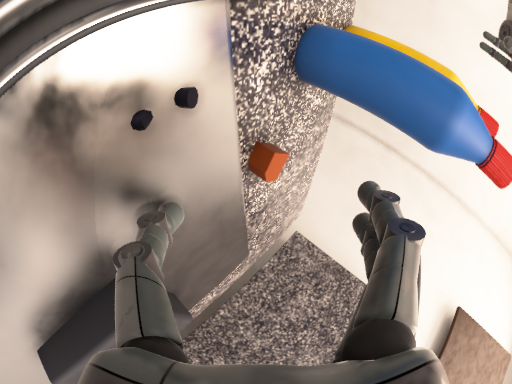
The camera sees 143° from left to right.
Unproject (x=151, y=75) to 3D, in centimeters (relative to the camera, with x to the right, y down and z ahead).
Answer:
(-4.9, -5.4, 7.6)

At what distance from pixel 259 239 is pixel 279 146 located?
24.3 centimetres

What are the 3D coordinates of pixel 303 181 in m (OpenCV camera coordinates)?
(0.102, -0.023, 0.434)

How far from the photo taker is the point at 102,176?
0.09 m

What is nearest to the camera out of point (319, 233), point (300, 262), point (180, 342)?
point (180, 342)

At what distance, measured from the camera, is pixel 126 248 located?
0.08 meters

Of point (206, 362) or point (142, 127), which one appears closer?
point (142, 127)

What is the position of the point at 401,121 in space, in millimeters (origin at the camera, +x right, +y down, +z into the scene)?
(121, -58, 134)

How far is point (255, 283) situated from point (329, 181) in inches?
26.11

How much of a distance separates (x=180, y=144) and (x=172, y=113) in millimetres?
22

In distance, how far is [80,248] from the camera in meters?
0.09

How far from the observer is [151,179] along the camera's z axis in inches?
4.48

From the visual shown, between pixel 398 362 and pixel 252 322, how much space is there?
2.152ft

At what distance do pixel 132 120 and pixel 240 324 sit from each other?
649 millimetres

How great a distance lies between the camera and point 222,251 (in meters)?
0.27

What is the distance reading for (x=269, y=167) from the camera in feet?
0.68

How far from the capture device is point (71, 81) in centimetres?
4.9

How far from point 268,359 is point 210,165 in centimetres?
63.0

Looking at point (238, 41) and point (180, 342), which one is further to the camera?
point (238, 41)

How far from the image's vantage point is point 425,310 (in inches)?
23.69

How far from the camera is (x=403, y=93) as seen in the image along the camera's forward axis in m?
0.12

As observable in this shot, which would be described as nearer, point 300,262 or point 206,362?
point 206,362

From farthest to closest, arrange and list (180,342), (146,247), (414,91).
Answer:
1. (414,91)
2. (146,247)
3. (180,342)
